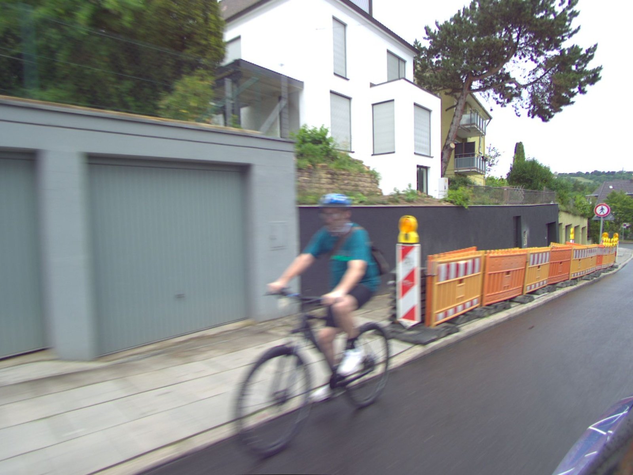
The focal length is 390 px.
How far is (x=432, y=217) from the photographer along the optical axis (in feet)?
33.9

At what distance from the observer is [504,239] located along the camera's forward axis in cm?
1400

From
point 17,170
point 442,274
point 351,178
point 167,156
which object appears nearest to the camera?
point 17,170

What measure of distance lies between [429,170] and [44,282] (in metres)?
19.2

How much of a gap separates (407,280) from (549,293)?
248 inches

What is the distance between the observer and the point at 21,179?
4137 millimetres

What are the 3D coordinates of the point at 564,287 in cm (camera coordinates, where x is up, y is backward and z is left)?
(-129, -1109, -659)

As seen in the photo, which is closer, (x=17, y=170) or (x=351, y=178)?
(x=17, y=170)

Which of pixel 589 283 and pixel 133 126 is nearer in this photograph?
pixel 133 126

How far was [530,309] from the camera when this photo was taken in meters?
8.25

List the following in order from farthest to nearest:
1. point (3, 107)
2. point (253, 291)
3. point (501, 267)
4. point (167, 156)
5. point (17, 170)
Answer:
1. point (501, 267)
2. point (253, 291)
3. point (167, 156)
4. point (17, 170)
5. point (3, 107)

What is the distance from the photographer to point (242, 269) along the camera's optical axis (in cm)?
638

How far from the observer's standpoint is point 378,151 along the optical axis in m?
19.0

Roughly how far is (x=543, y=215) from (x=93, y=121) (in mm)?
19052

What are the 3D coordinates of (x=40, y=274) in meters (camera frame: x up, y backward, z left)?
(-0.41, -4.30, 3.19)

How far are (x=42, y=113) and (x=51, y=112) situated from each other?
0.10m

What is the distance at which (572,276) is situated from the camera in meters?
12.4

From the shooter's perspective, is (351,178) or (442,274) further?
(351,178)

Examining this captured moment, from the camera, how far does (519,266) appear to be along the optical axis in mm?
8525

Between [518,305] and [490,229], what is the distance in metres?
5.44

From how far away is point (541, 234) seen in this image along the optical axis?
18.3 m

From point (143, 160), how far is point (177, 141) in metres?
0.50

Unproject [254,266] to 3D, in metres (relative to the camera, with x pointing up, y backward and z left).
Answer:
(-0.46, -6.37, 1.02)
